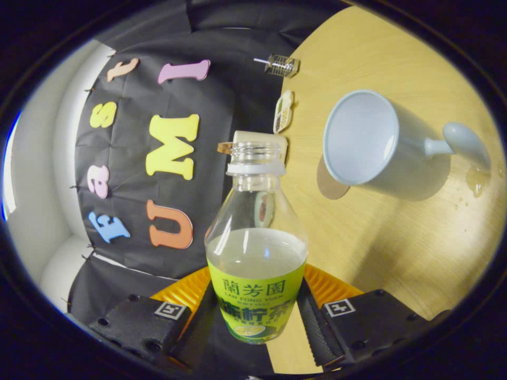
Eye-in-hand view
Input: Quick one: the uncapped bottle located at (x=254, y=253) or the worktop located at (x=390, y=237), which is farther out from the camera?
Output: The worktop, by depth.
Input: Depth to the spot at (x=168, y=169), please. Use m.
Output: Maybe 0.764 m.
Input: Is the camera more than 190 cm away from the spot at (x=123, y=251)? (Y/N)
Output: N
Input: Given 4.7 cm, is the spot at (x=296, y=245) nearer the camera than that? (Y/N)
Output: N
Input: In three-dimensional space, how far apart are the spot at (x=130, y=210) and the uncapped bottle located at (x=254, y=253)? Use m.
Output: Approximately 1.053 m.
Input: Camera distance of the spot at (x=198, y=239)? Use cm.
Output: About 86.6 cm from the camera.
